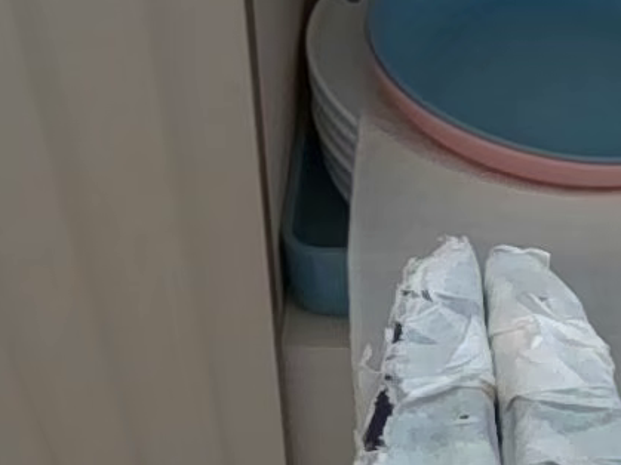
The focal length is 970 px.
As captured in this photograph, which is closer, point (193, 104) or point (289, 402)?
point (193, 104)

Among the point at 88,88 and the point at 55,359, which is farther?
the point at 55,359

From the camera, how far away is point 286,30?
529 millimetres

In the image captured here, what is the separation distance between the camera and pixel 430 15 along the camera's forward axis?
0.616 metres

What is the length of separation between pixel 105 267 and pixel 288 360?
4.93 inches

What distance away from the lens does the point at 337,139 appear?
56.9 centimetres

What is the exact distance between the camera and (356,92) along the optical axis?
568 millimetres

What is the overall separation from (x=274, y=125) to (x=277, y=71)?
29 millimetres

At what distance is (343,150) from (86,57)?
182 millimetres

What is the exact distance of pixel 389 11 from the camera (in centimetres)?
59.1

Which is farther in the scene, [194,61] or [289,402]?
[289,402]

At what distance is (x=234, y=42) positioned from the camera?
1.354 feet

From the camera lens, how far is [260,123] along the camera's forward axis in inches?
17.52

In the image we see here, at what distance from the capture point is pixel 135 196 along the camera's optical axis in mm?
472

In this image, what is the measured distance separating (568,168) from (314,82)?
6.53 inches

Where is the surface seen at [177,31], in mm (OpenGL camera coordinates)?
(-53, 81, -410)

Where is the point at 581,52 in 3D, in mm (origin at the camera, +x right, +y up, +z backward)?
(167, 110, -593)
